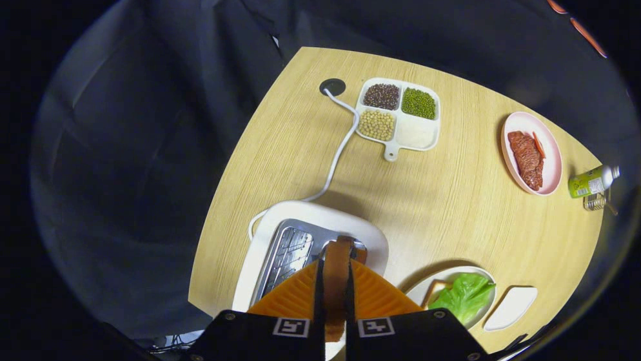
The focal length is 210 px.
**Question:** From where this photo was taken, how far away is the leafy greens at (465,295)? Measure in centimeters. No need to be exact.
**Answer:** approximately 23 centimeters

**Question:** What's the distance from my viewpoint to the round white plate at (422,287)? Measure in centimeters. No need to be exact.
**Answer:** approximately 27 centimeters

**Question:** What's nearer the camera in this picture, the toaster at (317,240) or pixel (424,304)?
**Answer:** the toaster at (317,240)

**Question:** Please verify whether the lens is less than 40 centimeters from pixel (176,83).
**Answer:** nope

